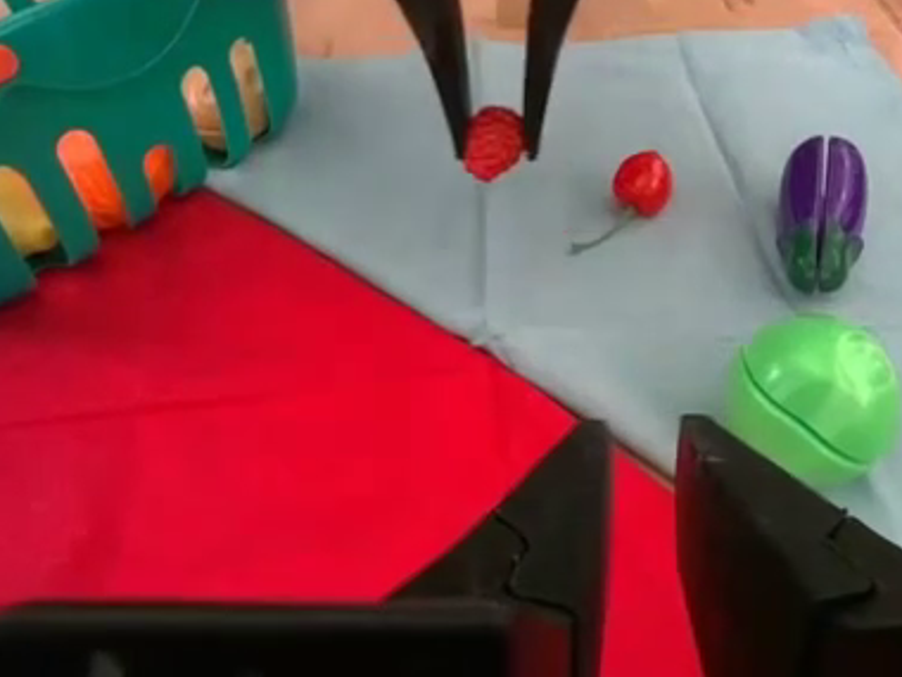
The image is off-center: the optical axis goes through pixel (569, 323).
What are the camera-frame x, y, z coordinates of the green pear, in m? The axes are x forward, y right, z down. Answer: [0.206, 0.066, 0.019]
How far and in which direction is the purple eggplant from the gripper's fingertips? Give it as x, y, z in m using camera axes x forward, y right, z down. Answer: [0.173, 0.084, -0.061]
